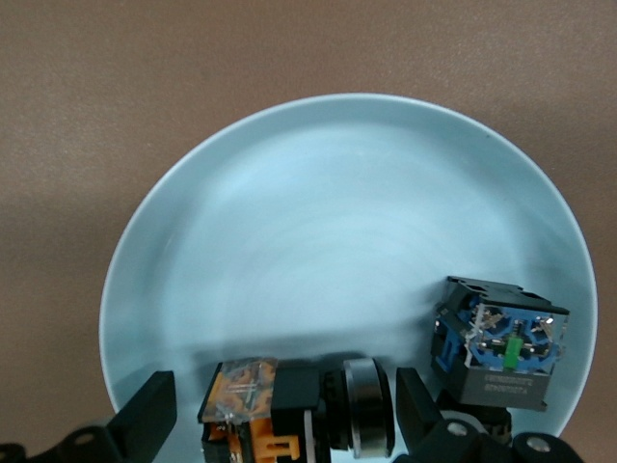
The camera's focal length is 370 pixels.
How big is the gap between the gripper tips and the light blue plate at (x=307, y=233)? Roughly is fine.
about 0.07 m
